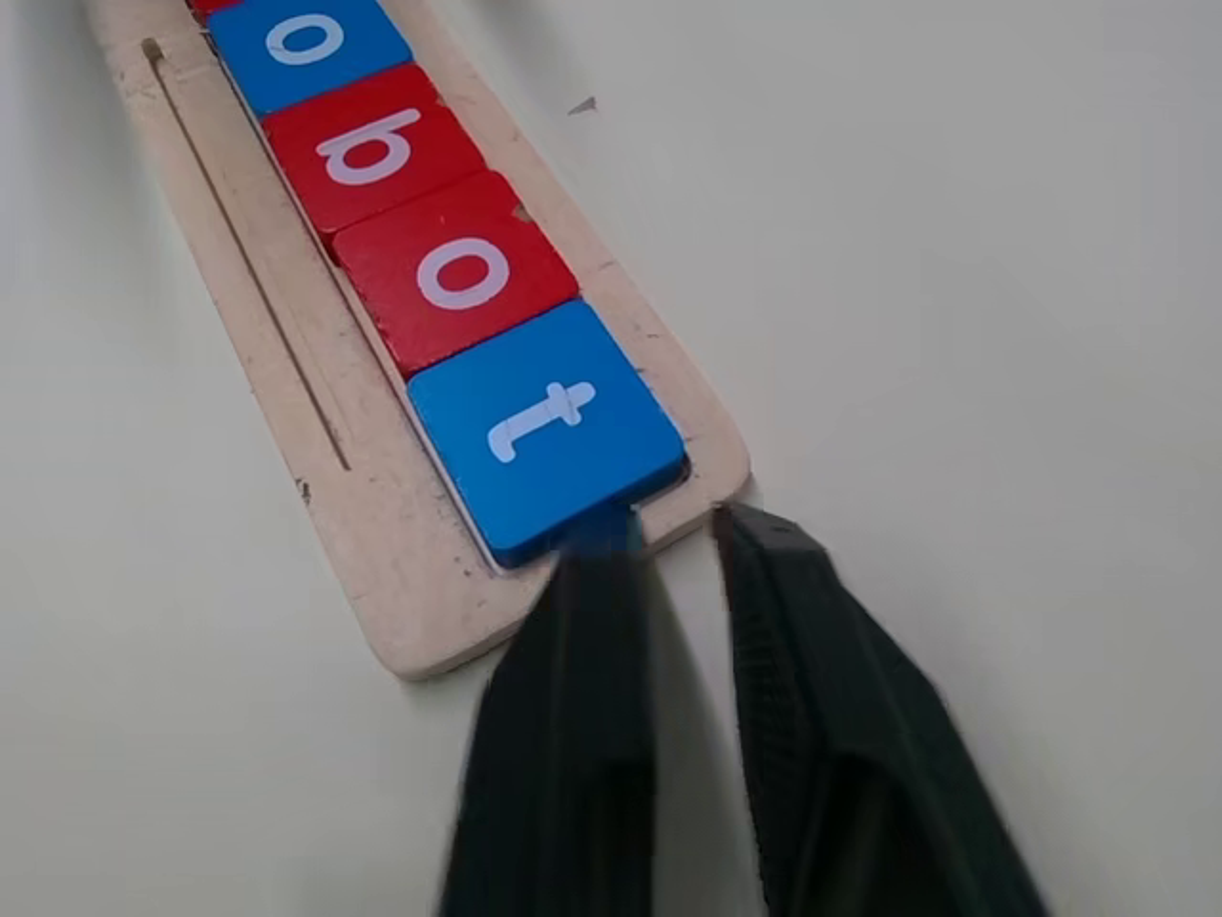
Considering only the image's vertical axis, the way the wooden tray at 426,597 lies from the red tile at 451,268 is down.
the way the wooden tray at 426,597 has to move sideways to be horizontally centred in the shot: right.
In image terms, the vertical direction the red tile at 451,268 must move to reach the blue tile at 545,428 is down.
